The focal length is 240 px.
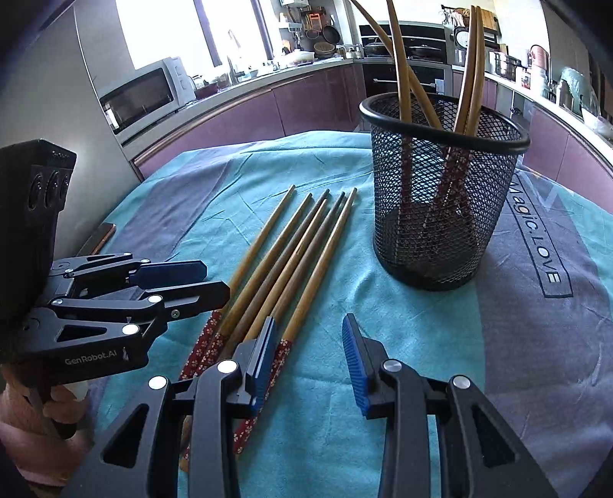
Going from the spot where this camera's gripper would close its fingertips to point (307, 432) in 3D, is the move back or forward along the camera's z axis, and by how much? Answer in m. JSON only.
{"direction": "back", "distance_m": 0.034}

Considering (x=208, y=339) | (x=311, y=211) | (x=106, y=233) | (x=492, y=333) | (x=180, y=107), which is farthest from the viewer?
(x=180, y=107)

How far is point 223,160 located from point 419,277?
29.4cm

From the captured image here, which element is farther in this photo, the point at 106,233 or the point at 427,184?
the point at 106,233

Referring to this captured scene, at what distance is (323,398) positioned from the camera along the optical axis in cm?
10.6

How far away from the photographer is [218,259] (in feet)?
0.612

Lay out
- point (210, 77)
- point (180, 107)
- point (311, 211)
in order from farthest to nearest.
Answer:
point (210, 77) → point (180, 107) → point (311, 211)

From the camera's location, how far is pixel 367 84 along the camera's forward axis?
169.9 cm

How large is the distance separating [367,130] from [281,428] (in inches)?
100.39

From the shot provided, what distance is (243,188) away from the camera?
0.823ft

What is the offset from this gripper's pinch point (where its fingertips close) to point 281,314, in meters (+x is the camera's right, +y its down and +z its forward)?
(-0.017, -0.007, 0.010)

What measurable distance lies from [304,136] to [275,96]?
89.1 cm

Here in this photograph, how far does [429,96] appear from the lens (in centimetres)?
10.9

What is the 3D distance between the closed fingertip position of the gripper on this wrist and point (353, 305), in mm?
30

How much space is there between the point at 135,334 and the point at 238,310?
0.076 m

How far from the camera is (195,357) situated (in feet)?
0.407

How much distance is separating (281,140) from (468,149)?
300 millimetres

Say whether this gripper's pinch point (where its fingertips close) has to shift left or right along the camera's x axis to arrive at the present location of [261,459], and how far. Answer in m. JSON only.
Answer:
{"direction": "left", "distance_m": 0.025}

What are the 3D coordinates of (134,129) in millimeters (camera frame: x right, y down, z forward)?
(-617, -482, 558)

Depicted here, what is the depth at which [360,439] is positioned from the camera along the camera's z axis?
0.089m

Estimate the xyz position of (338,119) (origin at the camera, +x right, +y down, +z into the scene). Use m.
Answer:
(0.248, -1.184, 1.645)

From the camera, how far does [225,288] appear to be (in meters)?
0.137

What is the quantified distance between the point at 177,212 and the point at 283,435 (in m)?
0.268

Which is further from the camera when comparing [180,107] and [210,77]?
[210,77]

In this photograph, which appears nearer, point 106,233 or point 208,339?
point 208,339

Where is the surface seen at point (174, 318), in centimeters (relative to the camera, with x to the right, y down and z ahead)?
(-7.3, 2.9, 11.1)

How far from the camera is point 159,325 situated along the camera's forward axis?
0.318ft
